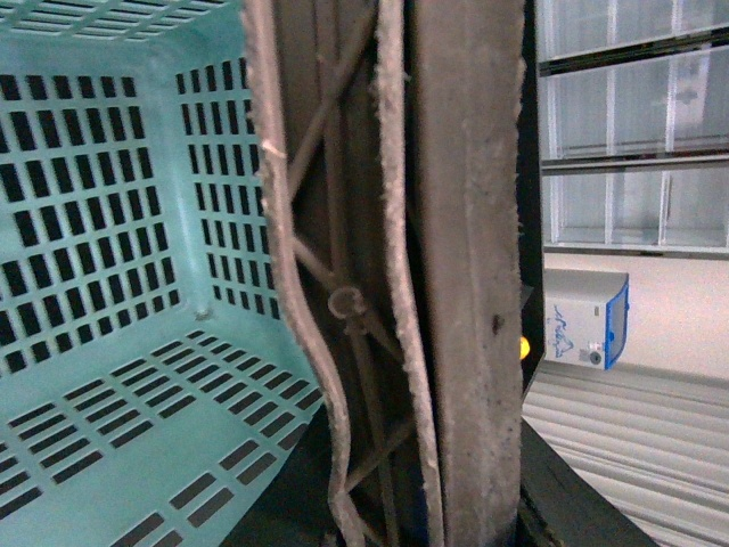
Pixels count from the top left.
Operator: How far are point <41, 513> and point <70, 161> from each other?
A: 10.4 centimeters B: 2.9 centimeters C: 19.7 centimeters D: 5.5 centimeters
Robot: C
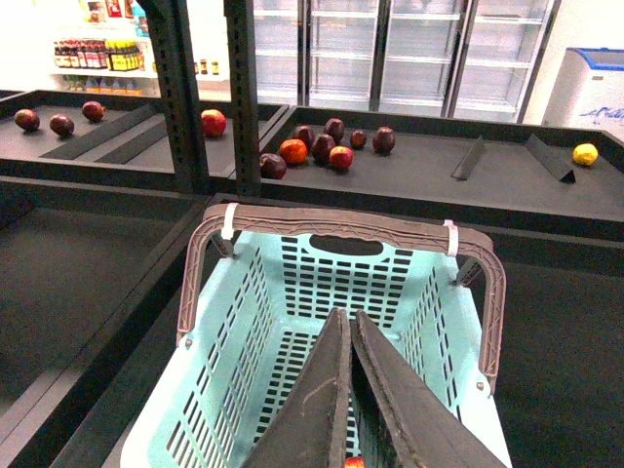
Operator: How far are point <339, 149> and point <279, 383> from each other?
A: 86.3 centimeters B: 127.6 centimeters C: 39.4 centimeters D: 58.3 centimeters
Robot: A
